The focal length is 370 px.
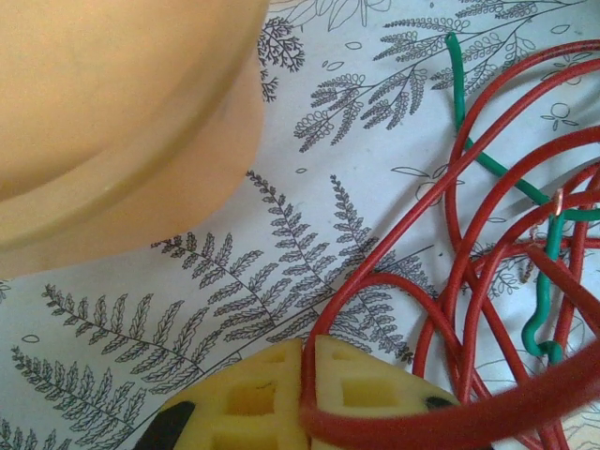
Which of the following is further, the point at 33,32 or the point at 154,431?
the point at 33,32

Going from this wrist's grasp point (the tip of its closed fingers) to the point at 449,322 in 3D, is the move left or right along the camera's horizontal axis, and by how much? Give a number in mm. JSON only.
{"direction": "right", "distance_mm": 39}

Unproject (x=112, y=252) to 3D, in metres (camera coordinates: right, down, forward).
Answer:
(-0.055, 0.008, 0.105)

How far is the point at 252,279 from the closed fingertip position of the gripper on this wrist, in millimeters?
30

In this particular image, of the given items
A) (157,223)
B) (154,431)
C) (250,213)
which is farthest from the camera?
(250,213)

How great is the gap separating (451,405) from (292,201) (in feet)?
0.236

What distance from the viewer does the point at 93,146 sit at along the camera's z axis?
0.118 m

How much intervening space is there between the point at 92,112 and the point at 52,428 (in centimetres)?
9.7

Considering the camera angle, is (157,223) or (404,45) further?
(404,45)

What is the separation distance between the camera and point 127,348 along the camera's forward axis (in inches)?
4.24

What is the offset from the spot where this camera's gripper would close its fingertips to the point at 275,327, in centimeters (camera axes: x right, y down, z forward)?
(-1.0, -0.4, 1.3)

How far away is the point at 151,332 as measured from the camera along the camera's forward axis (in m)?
0.108

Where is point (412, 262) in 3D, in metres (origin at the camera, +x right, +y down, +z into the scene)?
(0.033, 0.011, 0.109)

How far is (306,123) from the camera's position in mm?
120

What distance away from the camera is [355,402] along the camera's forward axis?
2.88 inches

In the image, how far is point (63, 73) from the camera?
12.4 centimetres

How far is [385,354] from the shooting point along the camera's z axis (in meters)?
0.104

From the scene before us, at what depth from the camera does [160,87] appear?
12.1 centimetres

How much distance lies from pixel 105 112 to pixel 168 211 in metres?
0.060

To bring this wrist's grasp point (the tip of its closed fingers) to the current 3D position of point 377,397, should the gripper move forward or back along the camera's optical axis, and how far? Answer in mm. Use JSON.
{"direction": "back", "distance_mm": 22}

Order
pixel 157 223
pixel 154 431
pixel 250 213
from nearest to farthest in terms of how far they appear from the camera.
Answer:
pixel 154 431
pixel 157 223
pixel 250 213

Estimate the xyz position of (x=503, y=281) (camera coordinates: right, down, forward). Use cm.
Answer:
(5.9, 1.7, 10.7)

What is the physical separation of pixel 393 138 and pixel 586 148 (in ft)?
0.199

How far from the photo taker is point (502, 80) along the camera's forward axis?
0.389 feet

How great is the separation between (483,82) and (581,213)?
5.2 cm

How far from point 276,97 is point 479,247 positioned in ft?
0.265

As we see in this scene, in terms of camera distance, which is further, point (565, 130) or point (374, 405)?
point (565, 130)
